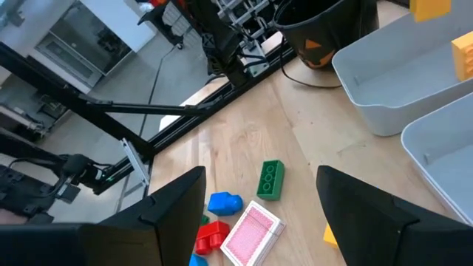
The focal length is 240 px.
(1) If the yellow block at [462, 44] is dragged toward the blue block at [225, 203], which side of the yellow block at [462, 44] leads, left or right?
A: left B: right
Solution: A
(2) If the yellow block at [462, 44] rolls and bumps the red block at [212, 233], does the red block at [212, 233] get pushed left or right as the camera sees it?
A: left B: right
Solution: A
(3) Counting pixel rows from the top of the image, which of the green block at [271, 176] or the yellow block at [462, 44] has the higher row index?
A: the green block B: the yellow block
Solution: A
